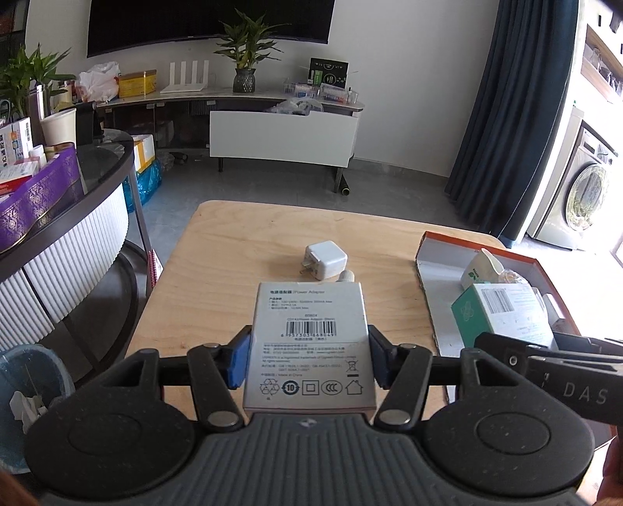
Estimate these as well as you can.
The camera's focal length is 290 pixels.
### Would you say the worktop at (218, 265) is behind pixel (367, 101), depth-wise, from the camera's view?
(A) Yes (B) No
(B)

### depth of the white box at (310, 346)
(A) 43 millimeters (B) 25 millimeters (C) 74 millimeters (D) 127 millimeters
(D)

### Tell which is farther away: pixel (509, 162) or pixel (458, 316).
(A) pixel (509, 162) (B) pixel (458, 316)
(A)

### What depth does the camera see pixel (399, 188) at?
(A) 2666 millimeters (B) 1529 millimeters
(B)

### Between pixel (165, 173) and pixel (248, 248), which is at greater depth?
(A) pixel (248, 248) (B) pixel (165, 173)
(B)

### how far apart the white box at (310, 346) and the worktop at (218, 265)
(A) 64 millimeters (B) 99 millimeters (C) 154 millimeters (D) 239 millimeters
(D)

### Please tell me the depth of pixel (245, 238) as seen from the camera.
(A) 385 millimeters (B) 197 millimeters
(A)

